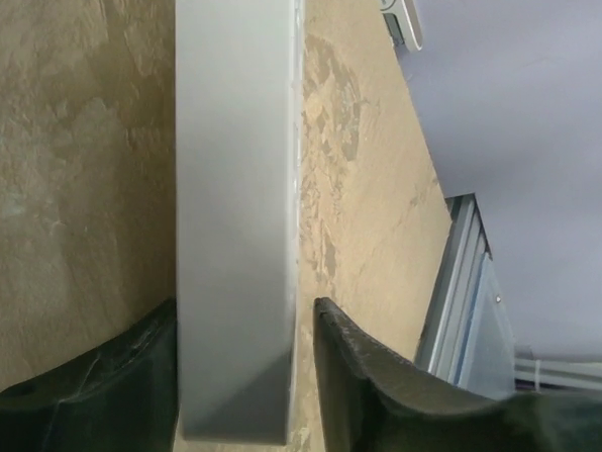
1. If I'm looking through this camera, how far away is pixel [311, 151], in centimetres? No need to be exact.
23 cm.
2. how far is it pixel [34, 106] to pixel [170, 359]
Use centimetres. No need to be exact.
8 cm.
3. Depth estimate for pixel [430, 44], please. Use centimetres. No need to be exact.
36 cm.
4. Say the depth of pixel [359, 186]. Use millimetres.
270 mm.
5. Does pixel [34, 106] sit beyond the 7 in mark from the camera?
No.
